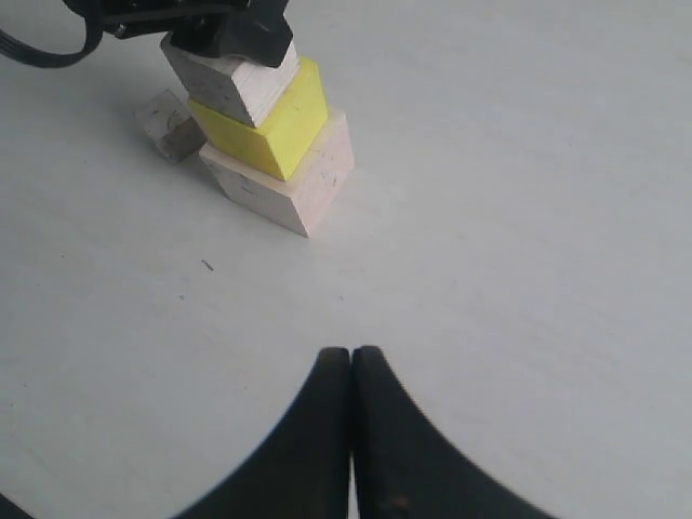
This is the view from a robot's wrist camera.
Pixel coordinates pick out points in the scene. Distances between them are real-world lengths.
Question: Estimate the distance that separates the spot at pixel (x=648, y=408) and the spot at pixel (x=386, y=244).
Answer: roughly 8.4 in

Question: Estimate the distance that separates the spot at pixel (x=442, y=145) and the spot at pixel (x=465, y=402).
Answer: roughly 8.3 in

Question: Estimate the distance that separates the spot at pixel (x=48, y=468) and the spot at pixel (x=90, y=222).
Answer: roughly 7.8 in

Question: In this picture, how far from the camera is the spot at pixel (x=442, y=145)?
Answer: roughly 18.0 in

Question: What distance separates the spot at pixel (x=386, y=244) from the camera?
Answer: roughly 16.9 in

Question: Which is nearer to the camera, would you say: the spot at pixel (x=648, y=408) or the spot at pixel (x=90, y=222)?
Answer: the spot at pixel (x=648, y=408)

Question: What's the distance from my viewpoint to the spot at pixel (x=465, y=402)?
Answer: roughly 14.9 in

